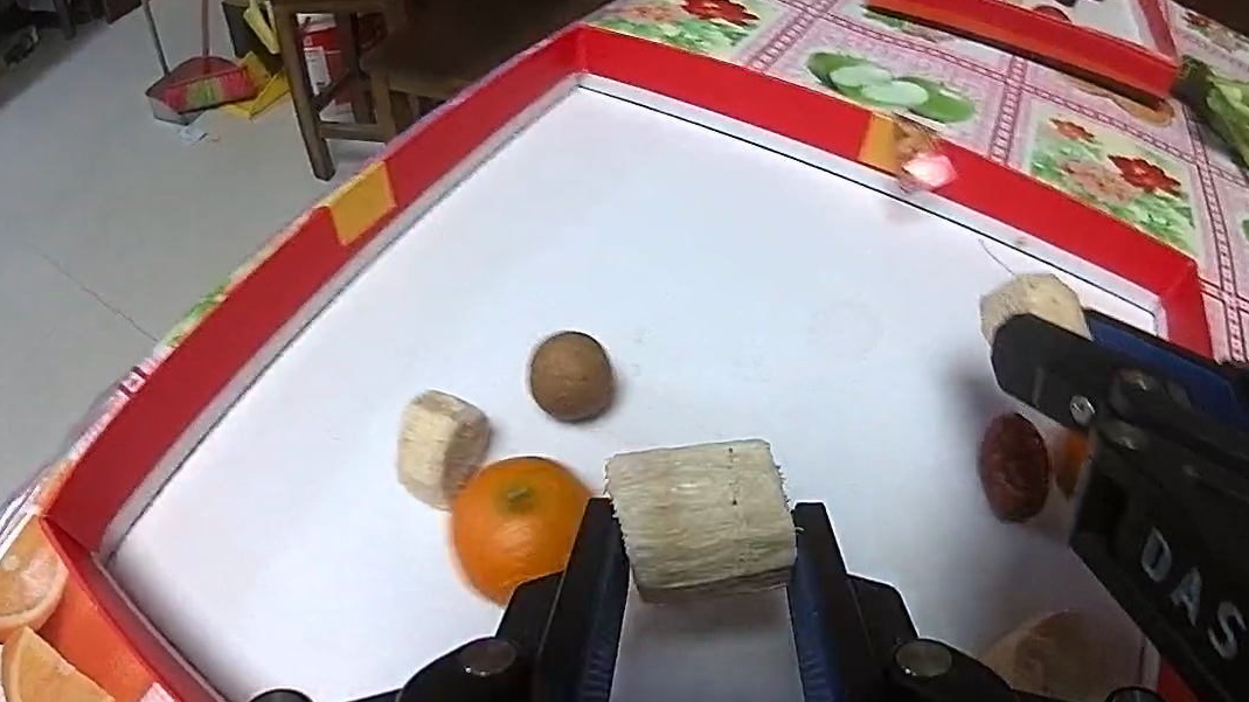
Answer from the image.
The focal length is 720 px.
Prompt: Relative to the brown round fruit at (568, 374), which way is the smaller red tray at (1145, 63) in the photo: right or left?
Response: right

Prompt: When the orange at (515, 516) is moved to the smaller red tray at (1145, 63), does it go right or left in the photo?
Response: right

Prompt: Does sliding the smaller red tray at (1145, 63) across to the orange at (515, 516) bring it closer to the camera or take it farther from the camera?
Response: closer

Prompt: When the smaller red tray at (1145, 63) is moved to the red-rimmed white tray at (691, 212), does it go right or left in the photo?
Response: left

Prompt: camera-relative depth of the orange at (515, 516) versus the red-rimmed white tray at (691, 212): farther or closer?
Response: closer

Prompt: The smaller red tray at (1145, 63) is fixed. To meet it, should the brown round fruit at (568, 374) go farther from the camera or closer to the camera? Reply with one of those two words.
Response: farther

